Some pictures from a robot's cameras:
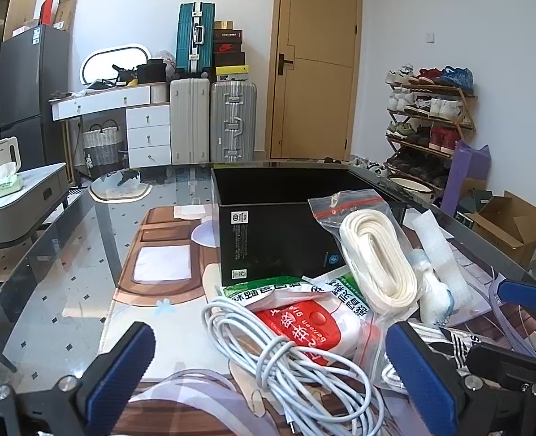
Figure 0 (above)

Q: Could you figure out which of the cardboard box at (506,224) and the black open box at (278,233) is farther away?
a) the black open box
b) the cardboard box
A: b
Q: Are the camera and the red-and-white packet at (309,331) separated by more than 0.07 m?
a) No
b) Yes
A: b
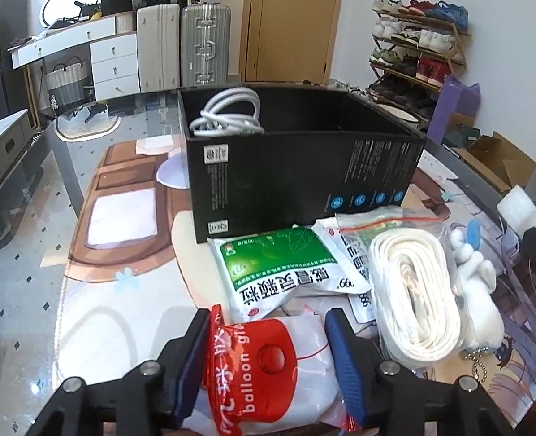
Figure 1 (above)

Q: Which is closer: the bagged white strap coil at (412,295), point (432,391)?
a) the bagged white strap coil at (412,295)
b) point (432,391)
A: b
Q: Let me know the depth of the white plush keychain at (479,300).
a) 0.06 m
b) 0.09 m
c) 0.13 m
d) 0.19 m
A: c
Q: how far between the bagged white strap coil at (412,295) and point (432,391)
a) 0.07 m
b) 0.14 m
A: a
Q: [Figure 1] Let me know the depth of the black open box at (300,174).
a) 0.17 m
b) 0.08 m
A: a
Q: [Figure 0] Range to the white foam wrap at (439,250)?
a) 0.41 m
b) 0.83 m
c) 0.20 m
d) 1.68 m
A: c
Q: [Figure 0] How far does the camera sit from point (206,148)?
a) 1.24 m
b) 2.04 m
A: b
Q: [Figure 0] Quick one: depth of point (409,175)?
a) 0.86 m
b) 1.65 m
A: b
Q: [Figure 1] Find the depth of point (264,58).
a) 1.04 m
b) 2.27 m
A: b
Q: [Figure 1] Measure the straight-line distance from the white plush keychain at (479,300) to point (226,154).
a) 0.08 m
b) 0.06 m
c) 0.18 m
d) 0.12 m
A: c
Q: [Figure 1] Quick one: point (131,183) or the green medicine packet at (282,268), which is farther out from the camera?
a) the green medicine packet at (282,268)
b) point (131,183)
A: b
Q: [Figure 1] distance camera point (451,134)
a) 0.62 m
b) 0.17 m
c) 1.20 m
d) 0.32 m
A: c
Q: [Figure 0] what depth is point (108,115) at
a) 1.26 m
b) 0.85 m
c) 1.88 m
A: c
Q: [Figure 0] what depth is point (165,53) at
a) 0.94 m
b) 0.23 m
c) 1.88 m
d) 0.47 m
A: c
